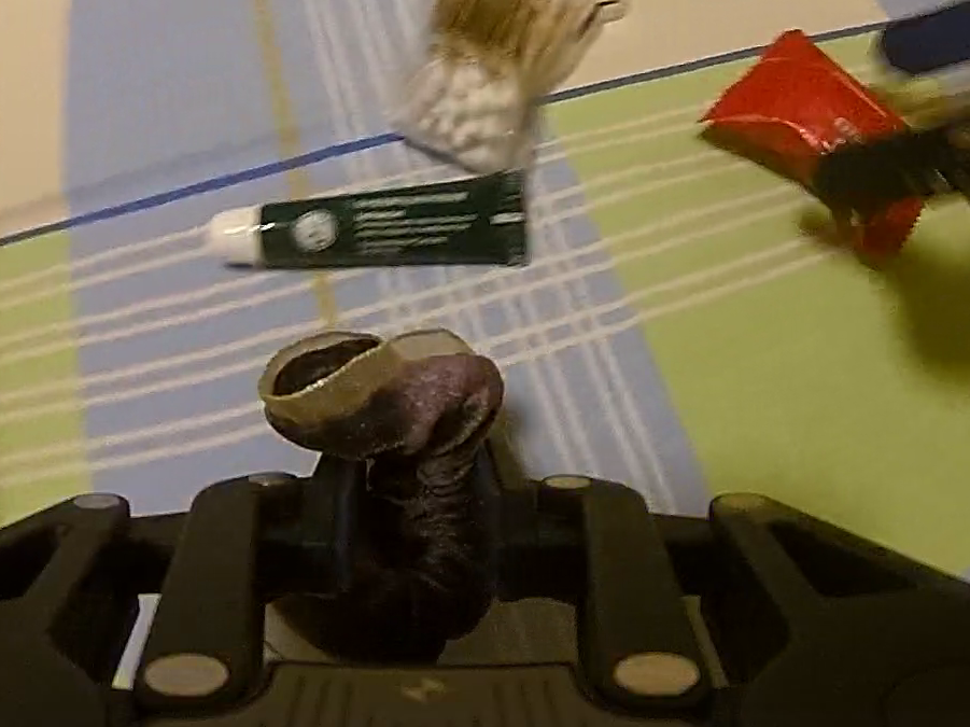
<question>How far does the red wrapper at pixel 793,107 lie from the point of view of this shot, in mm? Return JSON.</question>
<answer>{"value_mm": 207}</answer>
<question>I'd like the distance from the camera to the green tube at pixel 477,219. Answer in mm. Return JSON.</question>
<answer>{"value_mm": 208}</answer>
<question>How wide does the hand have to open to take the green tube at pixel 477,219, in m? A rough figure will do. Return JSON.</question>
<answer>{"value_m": 0.02}</answer>
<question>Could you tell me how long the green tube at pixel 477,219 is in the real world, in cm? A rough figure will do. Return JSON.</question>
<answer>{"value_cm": 8}</answer>
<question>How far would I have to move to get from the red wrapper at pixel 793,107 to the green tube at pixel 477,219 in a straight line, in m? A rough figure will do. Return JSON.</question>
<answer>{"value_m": 0.10}</answer>
